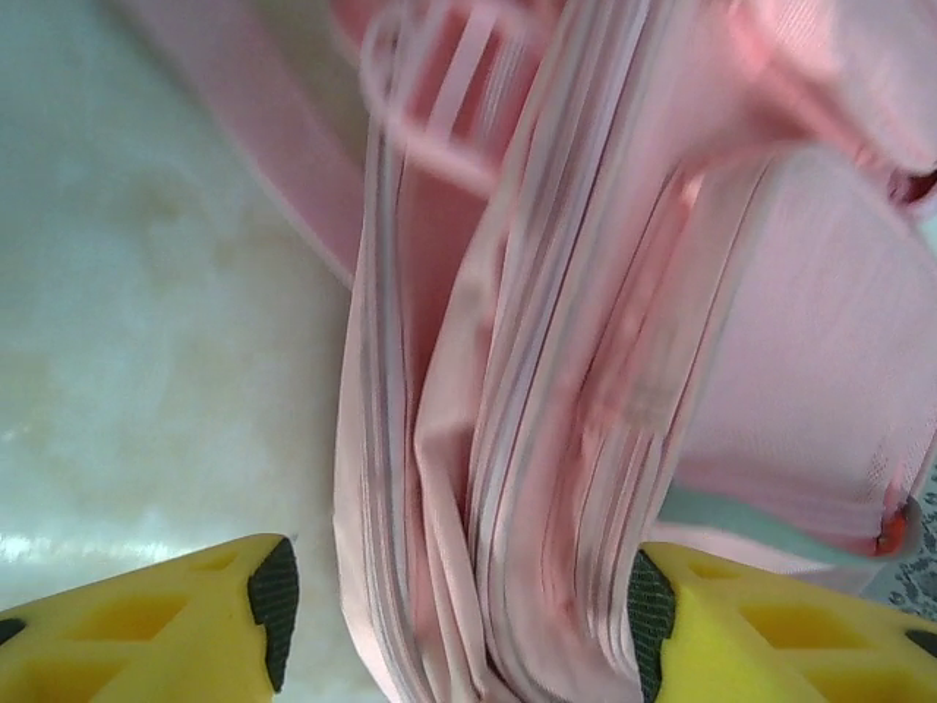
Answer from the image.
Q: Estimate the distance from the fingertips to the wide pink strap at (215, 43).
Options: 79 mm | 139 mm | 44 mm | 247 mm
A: 139 mm
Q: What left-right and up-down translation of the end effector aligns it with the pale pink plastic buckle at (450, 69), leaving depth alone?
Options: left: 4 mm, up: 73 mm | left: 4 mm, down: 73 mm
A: left: 4 mm, up: 73 mm
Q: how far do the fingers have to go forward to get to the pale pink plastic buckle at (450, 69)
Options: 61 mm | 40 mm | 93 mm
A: 93 mm
